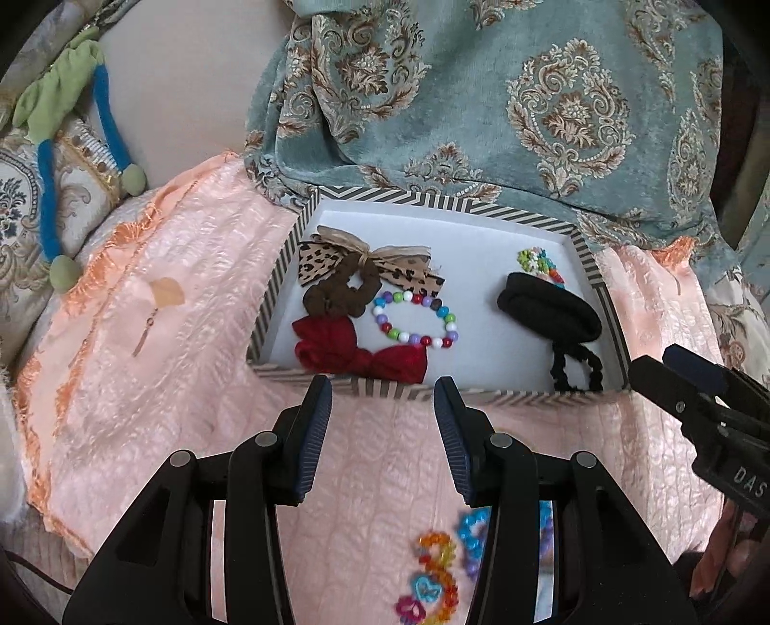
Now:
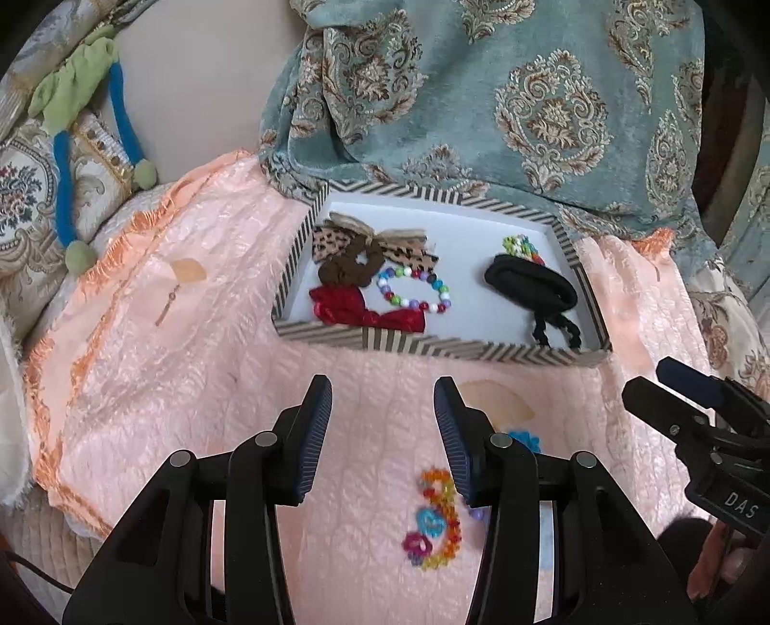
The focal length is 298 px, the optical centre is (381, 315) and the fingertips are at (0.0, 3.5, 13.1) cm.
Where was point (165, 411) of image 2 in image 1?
[140, 460]
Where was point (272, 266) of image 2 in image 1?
[252, 291]
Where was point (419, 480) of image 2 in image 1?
[415, 545]
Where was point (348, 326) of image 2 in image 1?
[335, 375]
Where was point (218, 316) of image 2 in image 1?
[192, 352]
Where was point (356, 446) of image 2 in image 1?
[346, 507]
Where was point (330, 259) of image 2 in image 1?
[318, 283]
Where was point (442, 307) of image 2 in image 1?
[447, 341]
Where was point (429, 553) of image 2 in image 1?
[423, 617]
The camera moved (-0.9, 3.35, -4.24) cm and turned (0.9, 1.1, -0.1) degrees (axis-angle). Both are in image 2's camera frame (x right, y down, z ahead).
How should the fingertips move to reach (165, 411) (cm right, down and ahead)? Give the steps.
Match in image 1: (140, 460)
Lens distortion: too large to triangulate
Depth ≈ 18.5 cm
Right of the camera ≈ -17.5 cm
Down from the camera ≈ 7.8 cm
From the fingertips = (right, down, depth) - fingertips = (-17.5, 7.8, 18.5) - (0.0, 3.5, 13.1) = (-17.5, 4.3, 5.4) cm
Is that point where the fingertips would close? no
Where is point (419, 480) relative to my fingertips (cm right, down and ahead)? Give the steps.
Match in image 1: (415, 545)
Lens distortion: too large to triangulate
Depth ≈ 19.5 cm
Right of the camera ≈ 2.8 cm
Down from the camera ≈ 12.3 cm
From the fingertips = (right, down, depth) - fingertips = (2.8, 12.3, 19.5) - (0.0, 3.5, 13.1) = (2.8, 8.8, 6.4) cm
Is that point where the fingertips would close? no
